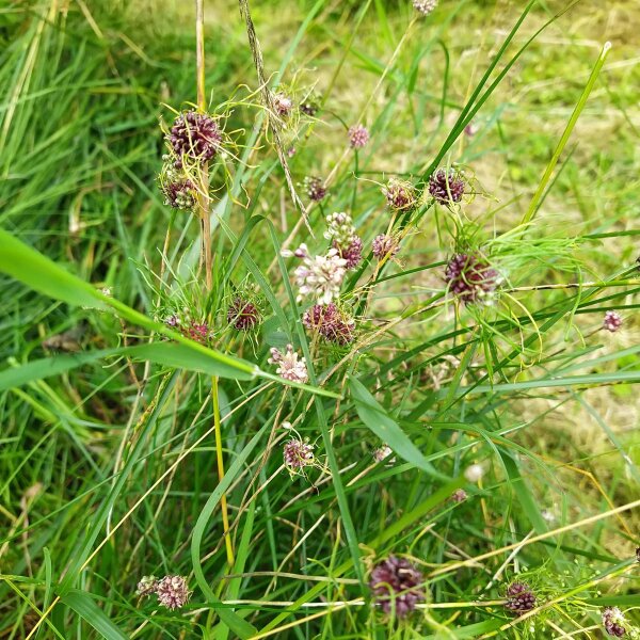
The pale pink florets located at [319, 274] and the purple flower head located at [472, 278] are 3 inches apart.
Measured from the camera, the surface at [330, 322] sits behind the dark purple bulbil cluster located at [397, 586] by 4 inches.
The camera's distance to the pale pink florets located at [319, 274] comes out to 18 inches.
